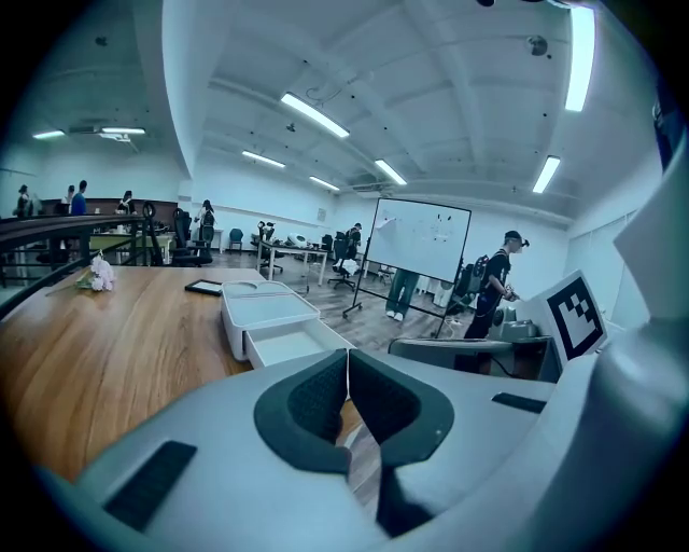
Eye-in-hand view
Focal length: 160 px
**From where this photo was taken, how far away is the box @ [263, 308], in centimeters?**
35.2 centimeters

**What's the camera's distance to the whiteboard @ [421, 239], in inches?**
78.9 inches

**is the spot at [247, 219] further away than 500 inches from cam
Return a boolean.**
false

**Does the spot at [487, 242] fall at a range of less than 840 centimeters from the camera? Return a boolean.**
true

